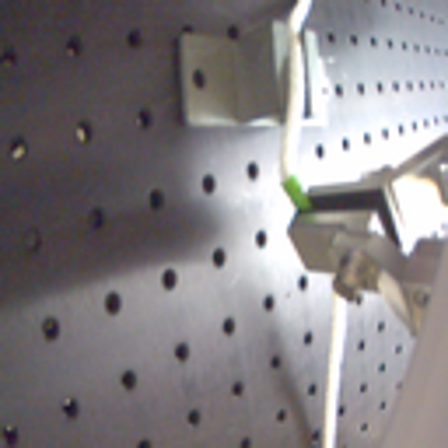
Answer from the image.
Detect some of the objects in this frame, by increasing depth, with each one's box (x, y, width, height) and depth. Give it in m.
1. white cable: [280, 0, 32, 182], 0.138 m
2. metal pegboard: [0, 0, 448, 448], 0.144 m
3. white metal bracket: [182, 21, 147, 105], 0.155 m

